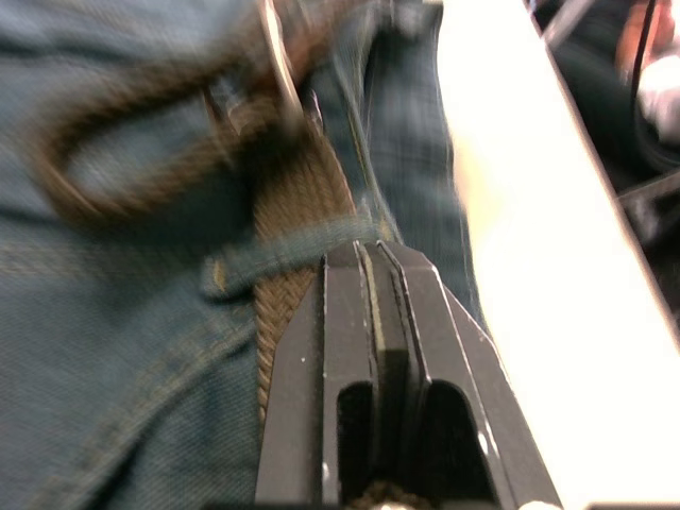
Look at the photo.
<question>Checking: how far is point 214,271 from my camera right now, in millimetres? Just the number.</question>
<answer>100</answer>
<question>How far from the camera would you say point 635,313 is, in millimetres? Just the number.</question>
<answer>217</answer>
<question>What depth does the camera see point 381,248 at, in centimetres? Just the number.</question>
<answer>8.0</answer>
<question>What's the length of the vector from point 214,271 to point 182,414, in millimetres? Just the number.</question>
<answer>33</answer>
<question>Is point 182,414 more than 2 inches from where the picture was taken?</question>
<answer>yes</answer>
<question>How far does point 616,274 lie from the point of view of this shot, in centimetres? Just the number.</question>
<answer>23.1</answer>
